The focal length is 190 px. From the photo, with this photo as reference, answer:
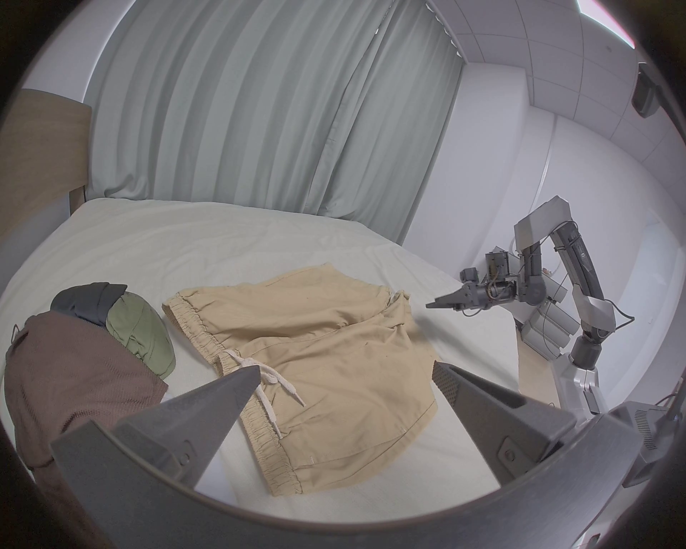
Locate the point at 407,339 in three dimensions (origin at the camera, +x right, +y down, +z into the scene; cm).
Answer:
(13.4, 13.3, 35.9)

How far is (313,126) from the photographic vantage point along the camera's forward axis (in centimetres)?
100.4

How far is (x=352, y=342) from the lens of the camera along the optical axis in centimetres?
31.4

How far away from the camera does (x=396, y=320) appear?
0.39 meters

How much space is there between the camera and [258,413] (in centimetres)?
17.1

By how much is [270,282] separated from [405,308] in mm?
344

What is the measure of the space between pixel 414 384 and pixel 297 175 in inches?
52.13

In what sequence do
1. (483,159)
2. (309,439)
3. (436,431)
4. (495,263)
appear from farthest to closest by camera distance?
(483,159)
(495,263)
(436,431)
(309,439)

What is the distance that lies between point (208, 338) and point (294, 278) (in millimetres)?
283

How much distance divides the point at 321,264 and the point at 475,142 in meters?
2.40

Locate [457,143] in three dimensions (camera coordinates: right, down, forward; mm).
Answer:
(1324, -1517, 1652)

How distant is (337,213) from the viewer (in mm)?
1491

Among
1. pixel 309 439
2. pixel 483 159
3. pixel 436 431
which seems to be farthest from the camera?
pixel 483 159

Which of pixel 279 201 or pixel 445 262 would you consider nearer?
pixel 279 201

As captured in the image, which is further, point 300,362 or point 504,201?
point 504,201

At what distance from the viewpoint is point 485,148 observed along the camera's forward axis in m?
1.54

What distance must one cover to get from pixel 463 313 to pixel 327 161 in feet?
4.02

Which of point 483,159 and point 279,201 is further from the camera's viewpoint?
point 483,159

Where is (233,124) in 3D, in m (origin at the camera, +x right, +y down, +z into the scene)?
(-0.594, -0.817, 0.736)

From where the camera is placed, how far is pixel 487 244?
1.88m

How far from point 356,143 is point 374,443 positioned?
62.79 inches

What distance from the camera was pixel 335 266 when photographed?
0.63 meters

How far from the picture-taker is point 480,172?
1653 mm
